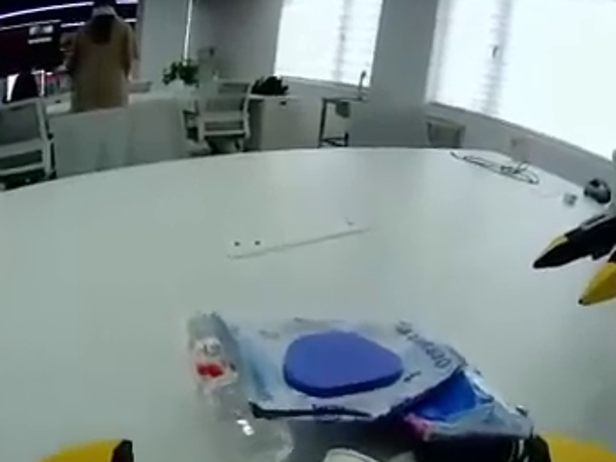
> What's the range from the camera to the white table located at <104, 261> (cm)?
About 51.6 cm from the camera.
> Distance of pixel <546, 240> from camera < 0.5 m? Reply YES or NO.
NO
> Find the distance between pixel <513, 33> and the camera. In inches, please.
The depth is 85.9 in.
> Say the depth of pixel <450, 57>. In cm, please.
Pixel <450, 57> sits about 265.6 cm away.
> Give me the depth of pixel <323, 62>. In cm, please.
Approximately 387.1 cm.
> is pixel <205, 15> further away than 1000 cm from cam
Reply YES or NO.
NO
